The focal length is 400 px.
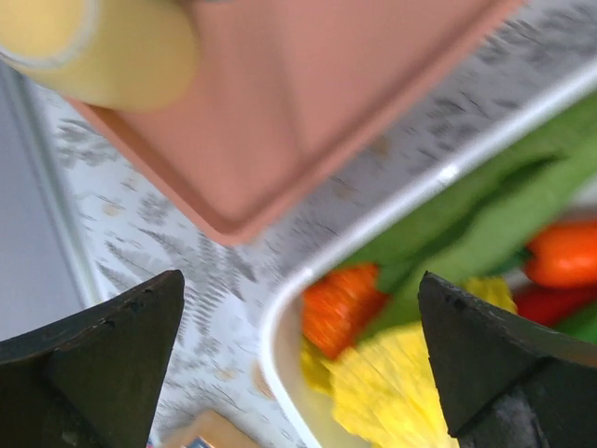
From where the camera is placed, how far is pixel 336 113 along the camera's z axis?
0.267 meters

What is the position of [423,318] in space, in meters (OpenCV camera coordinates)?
(0.044, 0.033, 0.140)

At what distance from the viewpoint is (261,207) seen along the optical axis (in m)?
0.284

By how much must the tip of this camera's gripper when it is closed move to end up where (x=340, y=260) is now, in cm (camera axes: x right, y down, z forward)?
(2.5, 0.2, 9.3)

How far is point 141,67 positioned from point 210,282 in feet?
0.547

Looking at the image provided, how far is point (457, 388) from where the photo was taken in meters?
0.109

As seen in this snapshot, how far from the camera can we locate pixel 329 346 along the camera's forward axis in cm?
24.6

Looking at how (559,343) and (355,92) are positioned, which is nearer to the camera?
(559,343)

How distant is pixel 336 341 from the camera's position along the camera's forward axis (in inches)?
9.56

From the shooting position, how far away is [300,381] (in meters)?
0.264

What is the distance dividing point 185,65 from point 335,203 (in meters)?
0.136

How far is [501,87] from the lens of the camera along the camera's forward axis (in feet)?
0.890

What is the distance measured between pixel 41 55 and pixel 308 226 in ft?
0.622

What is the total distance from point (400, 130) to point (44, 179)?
304 mm

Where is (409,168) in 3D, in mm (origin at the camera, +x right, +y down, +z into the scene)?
(79, -40, 287)

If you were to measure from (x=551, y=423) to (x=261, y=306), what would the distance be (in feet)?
0.864

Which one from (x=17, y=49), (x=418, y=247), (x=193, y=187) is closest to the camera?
(x=17, y=49)

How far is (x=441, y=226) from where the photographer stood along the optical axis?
22.3 centimetres

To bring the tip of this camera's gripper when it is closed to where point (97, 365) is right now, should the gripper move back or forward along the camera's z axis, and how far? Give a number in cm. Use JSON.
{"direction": "back", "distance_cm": 6.1}

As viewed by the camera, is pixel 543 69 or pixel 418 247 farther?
pixel 543 69

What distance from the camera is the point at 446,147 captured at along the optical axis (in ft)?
0.927

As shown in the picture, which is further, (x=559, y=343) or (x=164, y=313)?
(x=164, y=313)

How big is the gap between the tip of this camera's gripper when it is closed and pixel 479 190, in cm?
12.8

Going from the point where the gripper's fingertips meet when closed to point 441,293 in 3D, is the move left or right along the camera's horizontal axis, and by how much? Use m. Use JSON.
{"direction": "right", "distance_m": 0.044}

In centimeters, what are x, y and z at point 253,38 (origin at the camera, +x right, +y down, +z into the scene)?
(-2.9, -12.0, 26.1)

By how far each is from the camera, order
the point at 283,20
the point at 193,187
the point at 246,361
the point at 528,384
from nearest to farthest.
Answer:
the point at 528,384 → the point at 283,20 → the point at 193,187 → the point at 246,361

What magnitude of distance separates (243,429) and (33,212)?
0.858ft
